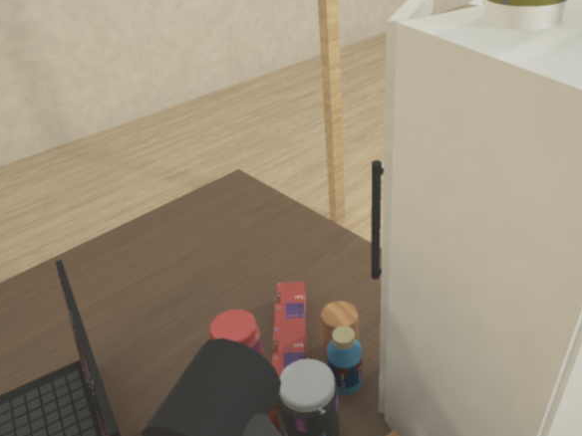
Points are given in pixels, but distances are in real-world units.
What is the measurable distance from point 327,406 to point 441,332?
198 millimetres

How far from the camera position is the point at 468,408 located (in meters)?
0.451

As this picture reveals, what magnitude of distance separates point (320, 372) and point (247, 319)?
0.379 feet

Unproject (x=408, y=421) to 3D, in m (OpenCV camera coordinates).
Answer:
(0.141, 0.244, 0.595)

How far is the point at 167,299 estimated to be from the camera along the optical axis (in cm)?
90.3

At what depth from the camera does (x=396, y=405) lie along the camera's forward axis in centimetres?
61.5

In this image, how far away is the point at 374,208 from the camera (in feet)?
1.907

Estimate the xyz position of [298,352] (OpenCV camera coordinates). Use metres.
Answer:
(0.012, 0.196, 0.728)

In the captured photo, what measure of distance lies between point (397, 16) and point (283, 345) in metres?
0.502

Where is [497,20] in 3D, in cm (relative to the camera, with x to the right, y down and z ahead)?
(14.3, -13.6, 34.3)

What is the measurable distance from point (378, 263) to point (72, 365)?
19.69 inches

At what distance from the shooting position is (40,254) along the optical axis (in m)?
2.192

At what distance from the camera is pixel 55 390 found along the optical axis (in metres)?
0.749

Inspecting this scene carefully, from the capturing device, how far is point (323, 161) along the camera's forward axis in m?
2.633

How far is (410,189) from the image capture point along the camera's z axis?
43.0cm

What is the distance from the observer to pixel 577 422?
0.382 m
